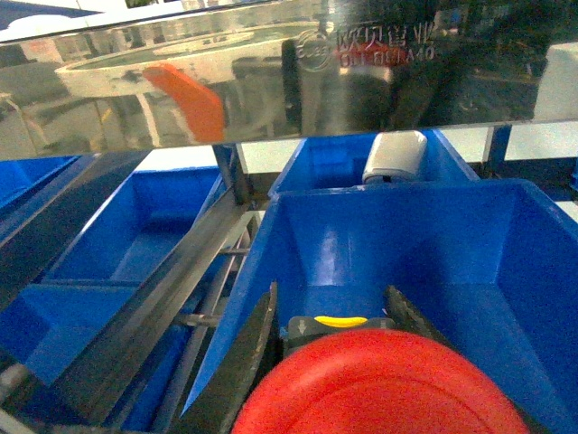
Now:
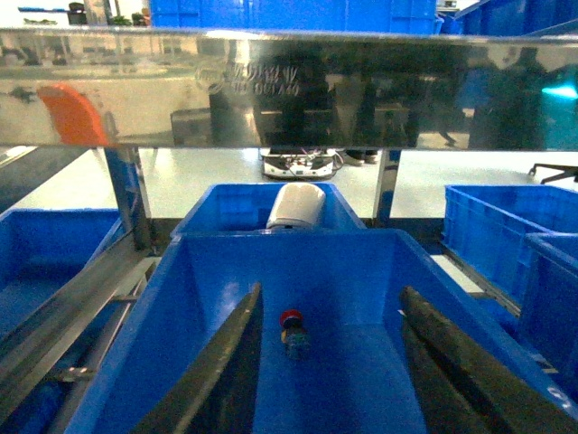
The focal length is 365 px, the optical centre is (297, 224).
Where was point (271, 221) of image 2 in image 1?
[367, 172]
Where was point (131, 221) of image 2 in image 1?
[230, 178]
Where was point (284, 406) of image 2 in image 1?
hidden
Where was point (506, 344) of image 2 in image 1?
out of view
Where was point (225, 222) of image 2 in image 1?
[319, 175]
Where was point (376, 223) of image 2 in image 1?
[487, 168]
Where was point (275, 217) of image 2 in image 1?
[371, 167]
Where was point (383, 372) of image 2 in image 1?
[497, 336]
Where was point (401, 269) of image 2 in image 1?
[523, 226]
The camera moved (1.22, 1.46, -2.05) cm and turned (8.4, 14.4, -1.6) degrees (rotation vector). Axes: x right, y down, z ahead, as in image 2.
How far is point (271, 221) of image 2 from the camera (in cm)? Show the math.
Same point in image 1: (367, 172)
Lens distortion: small
With the camera's turn undone = (367, 172) rotated by (-8.4, -14.4, 1.6) degrees = (275, 227)
Disparity in y = 227 - 221 = 6 px, too small to triangulate
Depth by eye ≈ 87.1 cm
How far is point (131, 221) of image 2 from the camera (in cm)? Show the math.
Same point in image 1: (230, 178)
Lens distortion: small
With the camera's turn undone = (230, 178) rotated by (-8.4, -14.4, 1.6) degrees = (130, 227)
Disparity in y = 227 - 221 = 6 px, too small to triangulate
Depth by eye ≈ 96.6 cm
